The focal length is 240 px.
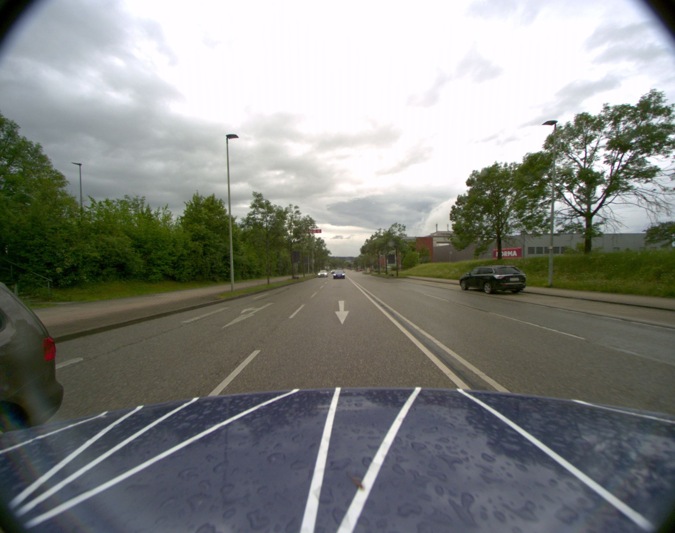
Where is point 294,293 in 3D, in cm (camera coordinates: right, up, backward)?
(-312, -170, -1673)

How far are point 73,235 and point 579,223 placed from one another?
3233 centimetres

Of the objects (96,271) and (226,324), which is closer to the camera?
(226,324)

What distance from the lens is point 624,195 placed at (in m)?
17.1

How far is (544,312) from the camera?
869cm

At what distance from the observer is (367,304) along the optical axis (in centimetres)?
1064

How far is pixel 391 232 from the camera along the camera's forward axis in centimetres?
3824

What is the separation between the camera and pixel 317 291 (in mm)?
17249

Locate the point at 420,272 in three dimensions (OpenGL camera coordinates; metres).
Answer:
(14.17, -0.58, -41.22)

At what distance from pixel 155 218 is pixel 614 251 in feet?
114

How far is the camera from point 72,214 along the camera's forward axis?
1371 centimetres

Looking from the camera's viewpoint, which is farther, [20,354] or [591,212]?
[591,212]

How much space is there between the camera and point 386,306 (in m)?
9.91

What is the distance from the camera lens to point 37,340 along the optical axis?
6.80 ft

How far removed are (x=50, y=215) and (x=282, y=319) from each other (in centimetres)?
1610

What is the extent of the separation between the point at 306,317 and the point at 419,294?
27.4ft

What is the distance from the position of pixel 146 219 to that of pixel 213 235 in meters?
6.06

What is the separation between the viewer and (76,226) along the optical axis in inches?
528

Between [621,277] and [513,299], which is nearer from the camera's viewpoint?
[513,299]

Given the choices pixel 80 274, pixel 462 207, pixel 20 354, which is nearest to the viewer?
pixel 20 354

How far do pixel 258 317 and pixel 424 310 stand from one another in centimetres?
619

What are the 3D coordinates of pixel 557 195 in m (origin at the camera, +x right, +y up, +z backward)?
(16.92, 5.72, -18.36)

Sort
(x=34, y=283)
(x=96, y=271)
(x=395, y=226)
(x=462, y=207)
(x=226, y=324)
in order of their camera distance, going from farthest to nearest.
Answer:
(x=395, y=226)
(x=462, y=207)
(x=96, y=271)
(x=34, y=283)
(x=226, y=324)
